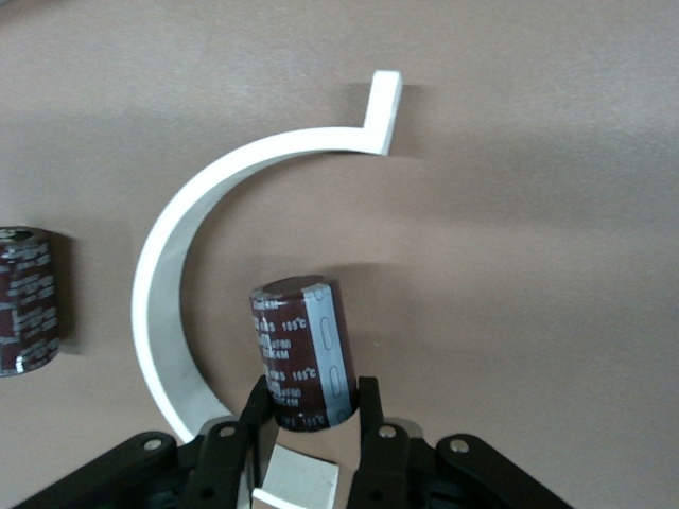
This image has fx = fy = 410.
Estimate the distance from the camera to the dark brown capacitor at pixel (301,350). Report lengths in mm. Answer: 124 mm
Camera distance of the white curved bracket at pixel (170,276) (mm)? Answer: 170 mm
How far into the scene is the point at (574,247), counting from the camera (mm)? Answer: 153 mm
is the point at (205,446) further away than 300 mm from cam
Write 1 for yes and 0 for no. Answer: 0
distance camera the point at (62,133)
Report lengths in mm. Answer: 171 mm
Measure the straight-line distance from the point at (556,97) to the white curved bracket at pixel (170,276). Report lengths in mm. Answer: 160 mm
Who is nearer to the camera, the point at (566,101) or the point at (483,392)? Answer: the point at (566,101)
